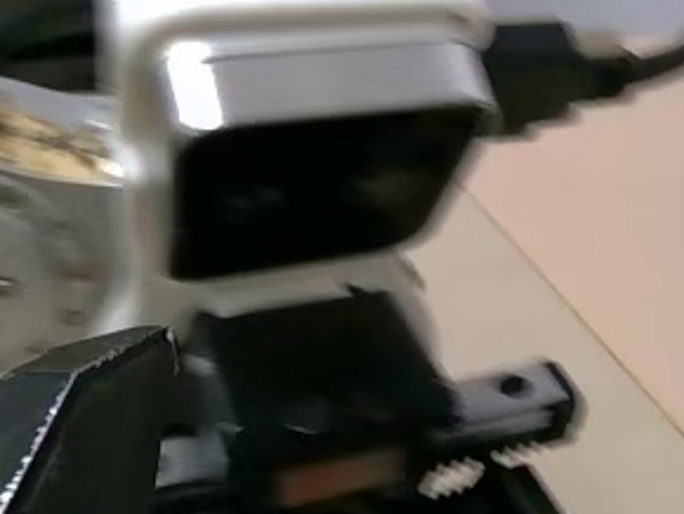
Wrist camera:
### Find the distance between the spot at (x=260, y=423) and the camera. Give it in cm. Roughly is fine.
14cm

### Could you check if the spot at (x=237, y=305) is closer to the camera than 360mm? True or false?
True

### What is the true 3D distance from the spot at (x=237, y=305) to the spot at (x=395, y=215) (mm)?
32mm

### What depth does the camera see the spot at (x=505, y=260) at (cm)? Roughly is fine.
46cm

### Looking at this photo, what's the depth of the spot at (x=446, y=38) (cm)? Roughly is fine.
12cm

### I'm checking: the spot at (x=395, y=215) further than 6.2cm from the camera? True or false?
True

